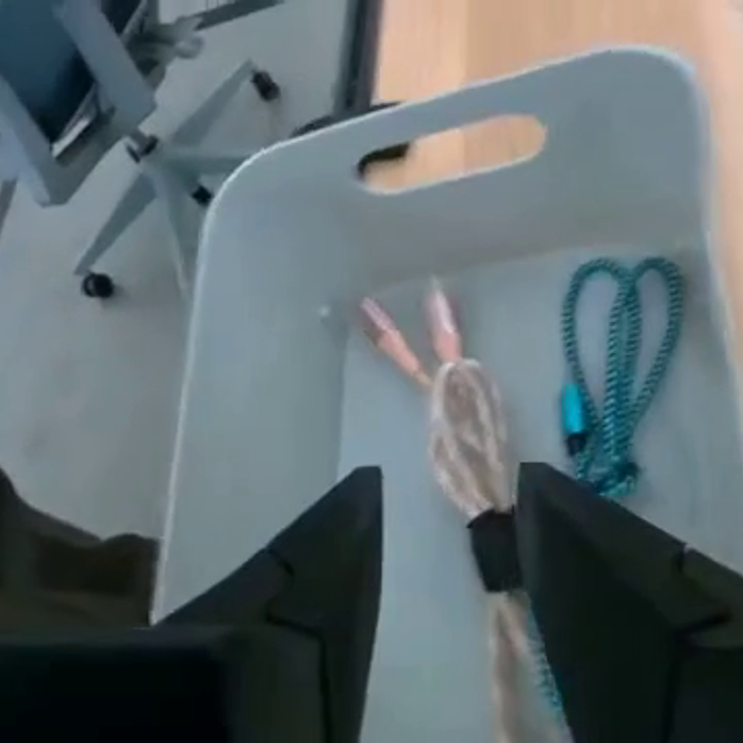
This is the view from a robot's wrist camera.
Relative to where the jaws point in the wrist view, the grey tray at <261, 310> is 0.1 cm up.
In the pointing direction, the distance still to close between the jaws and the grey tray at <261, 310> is 10.7 cm.
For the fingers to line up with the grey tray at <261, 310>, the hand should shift 4.9 cm to the left.
